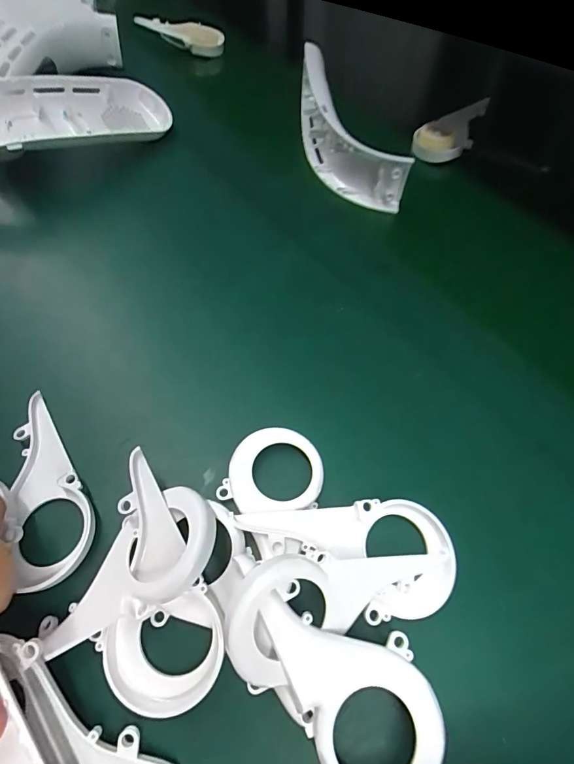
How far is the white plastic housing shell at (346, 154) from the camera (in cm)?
32.2
